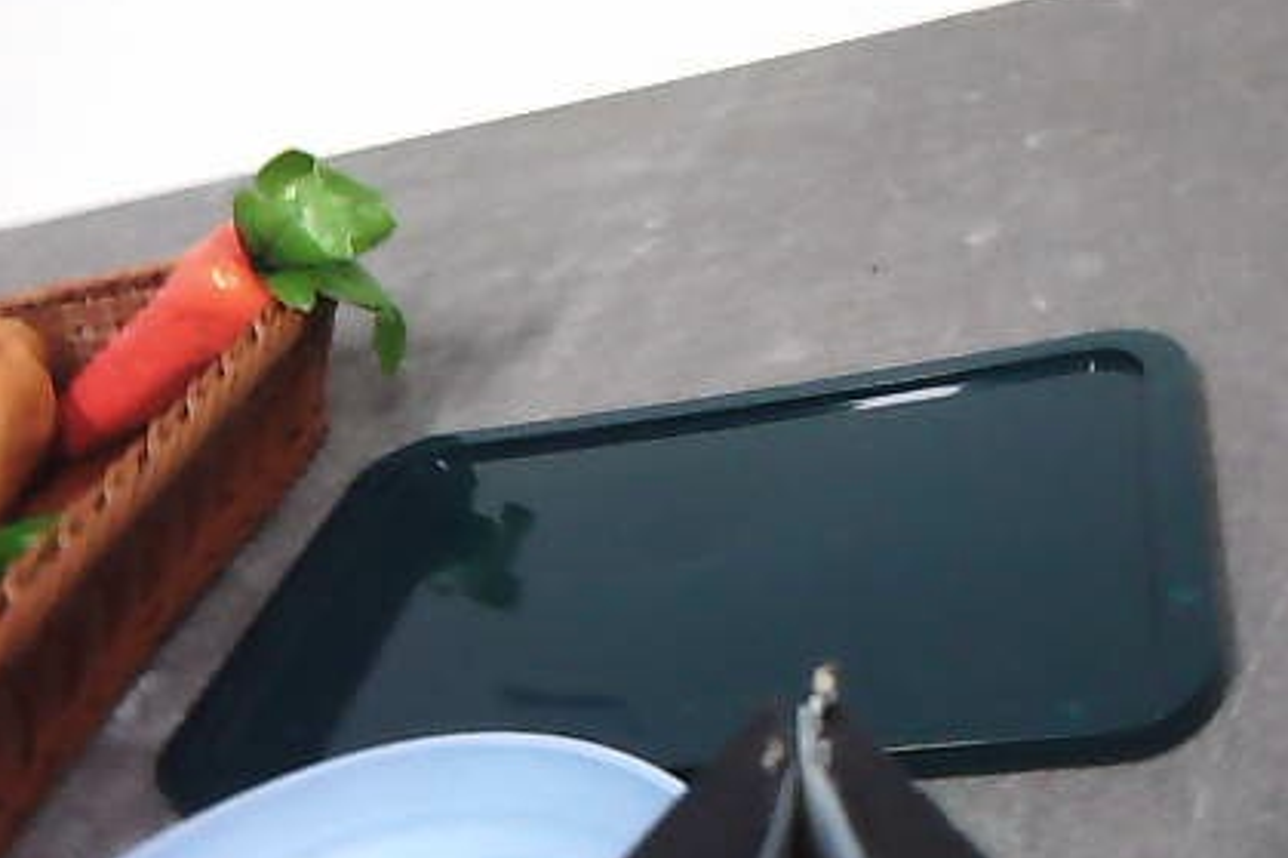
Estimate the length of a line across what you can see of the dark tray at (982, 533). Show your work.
Physical size ≈ 26.6 cm
Opposite edges: (245, 637), (1214, 535)
Size in pixels = √((1214 - 245)² + (637 - 535)²) = 974 px
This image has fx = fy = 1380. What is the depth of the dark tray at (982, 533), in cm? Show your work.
Depth = focal length · physical size / size in pixels = 1380 · 26.6 / 974 = 37.7 cm
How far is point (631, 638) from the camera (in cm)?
35.2
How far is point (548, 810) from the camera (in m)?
0.29
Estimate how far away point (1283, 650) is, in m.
0.29
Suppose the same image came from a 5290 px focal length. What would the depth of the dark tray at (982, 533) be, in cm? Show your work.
Depth = focal length · physical size / size in pixels = 5290 · 26.6 / 974 = 144.5 cm
